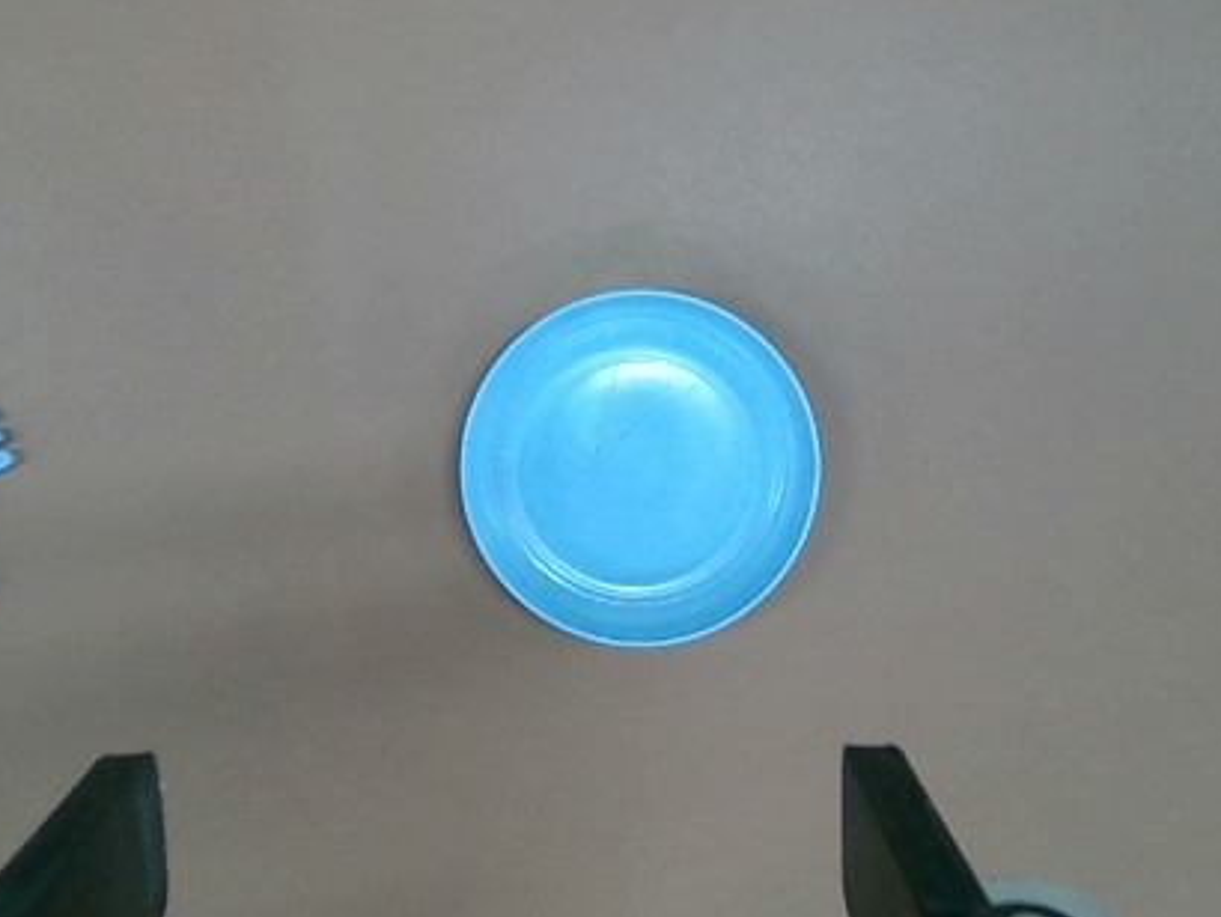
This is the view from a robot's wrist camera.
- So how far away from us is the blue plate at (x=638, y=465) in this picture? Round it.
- 65 cm
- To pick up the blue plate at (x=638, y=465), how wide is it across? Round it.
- 20 cm
